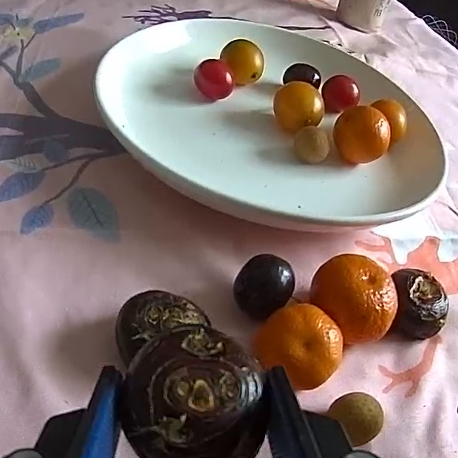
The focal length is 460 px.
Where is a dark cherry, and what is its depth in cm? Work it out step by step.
Pixel: (263, 287)
Edge pixels: (244, 311), (284, 259)
Size in the image = √((284 - 244)² + (311 - 259)²) = 66 px
Actual size ≈ 3.0 cm
Distance = focal length × actual size / size in the image = 460 × 3.0 / 66 = 20.9 cm
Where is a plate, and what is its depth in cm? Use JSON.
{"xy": [226, 154], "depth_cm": 28.5}
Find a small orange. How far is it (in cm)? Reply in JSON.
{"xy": [300, 340], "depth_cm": 18.2}
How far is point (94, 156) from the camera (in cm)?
27.5
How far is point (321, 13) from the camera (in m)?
0.518
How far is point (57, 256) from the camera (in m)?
0.224
